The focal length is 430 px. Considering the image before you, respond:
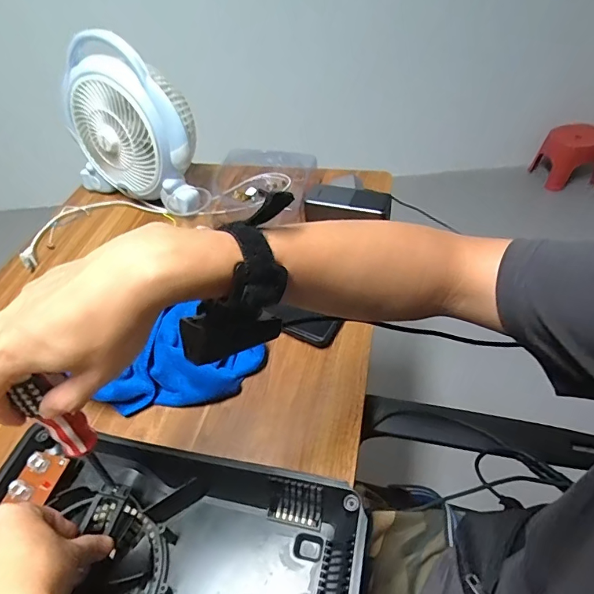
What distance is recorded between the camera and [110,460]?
0.424 m

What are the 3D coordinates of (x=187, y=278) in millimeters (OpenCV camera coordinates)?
(-62, -11, 243)

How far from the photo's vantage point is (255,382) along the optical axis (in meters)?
0.514

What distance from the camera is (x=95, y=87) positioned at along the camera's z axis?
26.47 inches

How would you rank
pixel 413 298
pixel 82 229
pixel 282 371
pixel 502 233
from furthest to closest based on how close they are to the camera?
pixel 502 233
pixel 82 229
pixel 282 371
pixel 413 298

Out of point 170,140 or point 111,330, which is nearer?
point 111,330

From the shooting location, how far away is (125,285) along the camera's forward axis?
0.768ft

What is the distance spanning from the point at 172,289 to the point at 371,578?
44.4 cm

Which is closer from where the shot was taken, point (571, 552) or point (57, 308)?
point (57, 308)

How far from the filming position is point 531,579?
0.357 meters

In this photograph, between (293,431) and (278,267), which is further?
(293,431)

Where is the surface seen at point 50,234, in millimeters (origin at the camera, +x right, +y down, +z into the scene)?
(-434, -109, 760)

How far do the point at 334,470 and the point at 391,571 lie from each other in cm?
17.7

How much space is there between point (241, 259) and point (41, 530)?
0.744 ft

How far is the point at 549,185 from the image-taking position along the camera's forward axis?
172.5 centimetres

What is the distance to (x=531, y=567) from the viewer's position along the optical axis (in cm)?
36.1

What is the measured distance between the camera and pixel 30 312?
0.800 feet

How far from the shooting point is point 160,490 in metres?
0.416

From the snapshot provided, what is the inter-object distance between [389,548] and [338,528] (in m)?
0.191

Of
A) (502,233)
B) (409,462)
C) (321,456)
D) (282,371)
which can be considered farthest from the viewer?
(502,233)

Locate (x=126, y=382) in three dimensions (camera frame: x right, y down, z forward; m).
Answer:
(-0.197, 0.099, 0.499)

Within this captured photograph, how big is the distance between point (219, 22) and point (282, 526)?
109.0cm

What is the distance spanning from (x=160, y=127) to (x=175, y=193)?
0.104m
